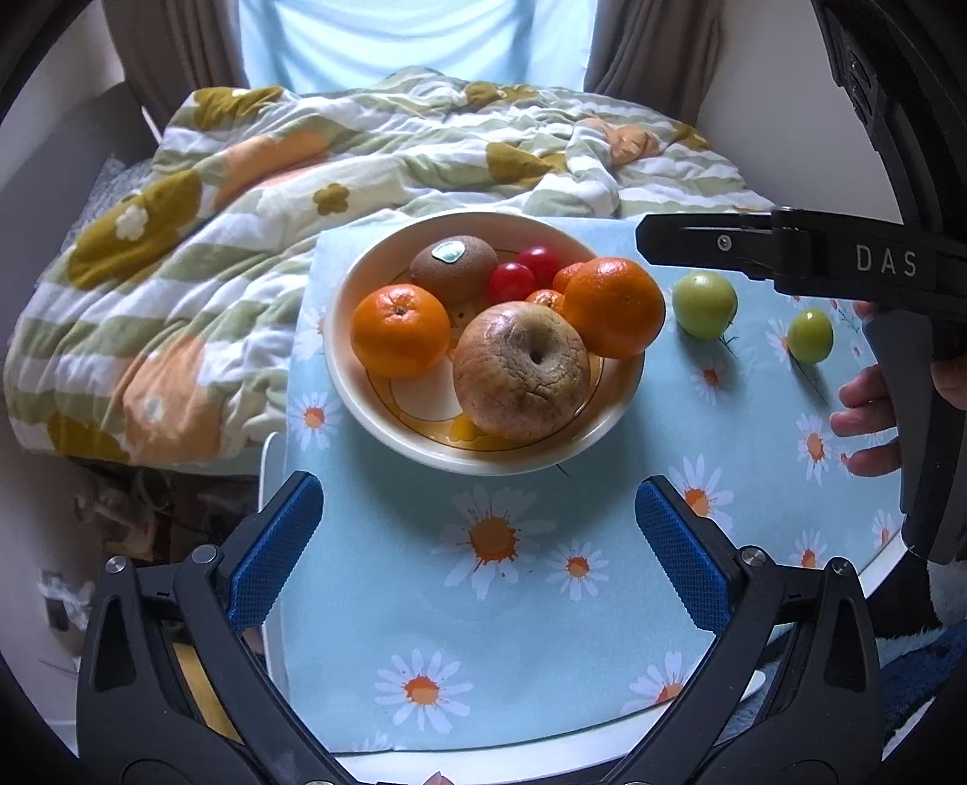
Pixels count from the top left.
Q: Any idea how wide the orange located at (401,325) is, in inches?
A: 2 in
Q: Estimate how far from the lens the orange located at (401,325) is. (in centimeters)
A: It's about 20 cm away.
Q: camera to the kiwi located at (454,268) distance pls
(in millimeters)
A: The kiwi located at (454,268) sits about 233 mm away.
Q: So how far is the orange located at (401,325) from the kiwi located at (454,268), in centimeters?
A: Estimated: 6 cm.
